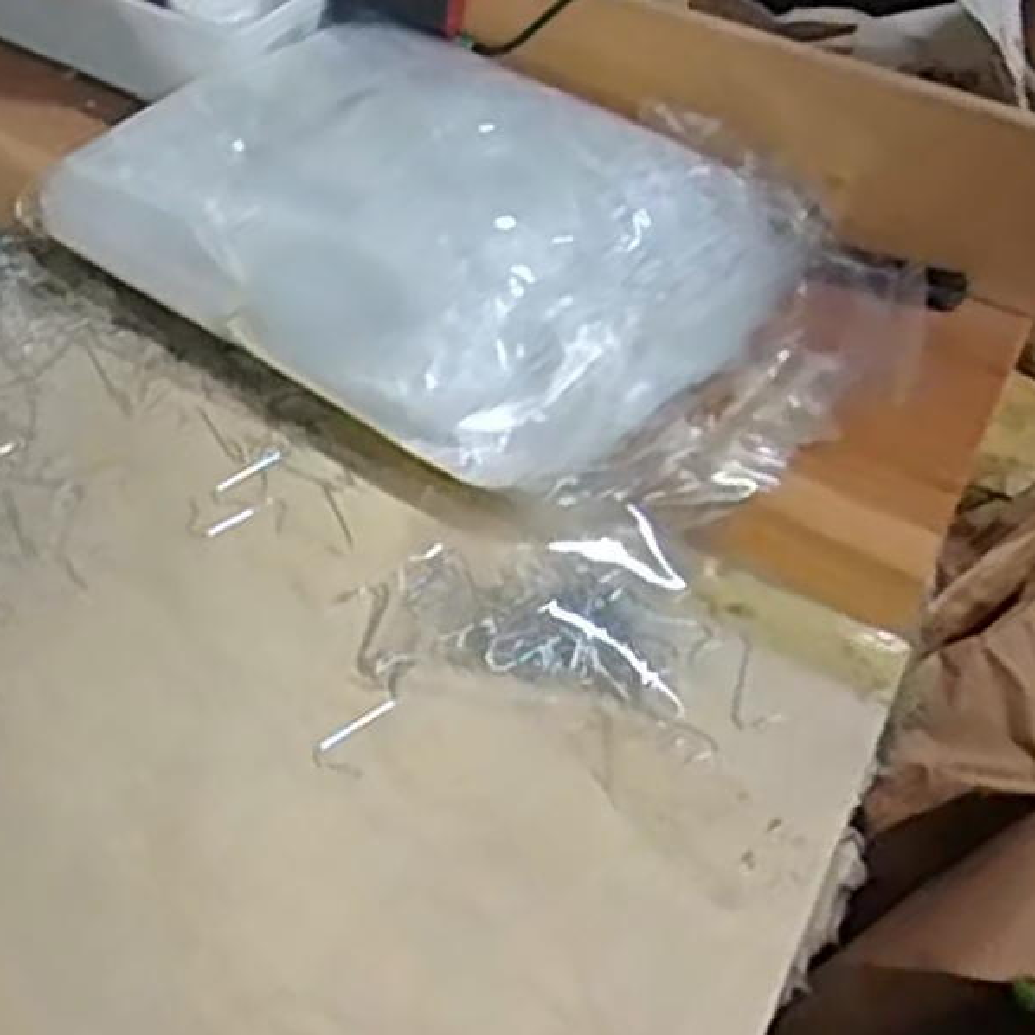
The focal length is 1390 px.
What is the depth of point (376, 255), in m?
0.548
